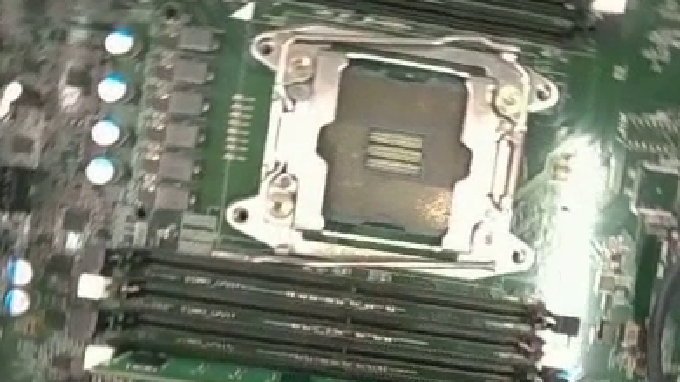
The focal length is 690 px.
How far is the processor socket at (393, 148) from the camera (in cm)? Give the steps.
Actual span ~ 8.5 cm
Edge pixels: (267, 129), (519, 167)
Apparent span = sqrt((519 - 267)**2 + (167 - 129)**2) = 255 px
Distance = focal length * actual span / apparent span = 690 * 8.5 / 255 = 23.0 cm
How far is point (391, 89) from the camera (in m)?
0.23
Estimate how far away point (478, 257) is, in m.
0.23
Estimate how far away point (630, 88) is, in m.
0.24
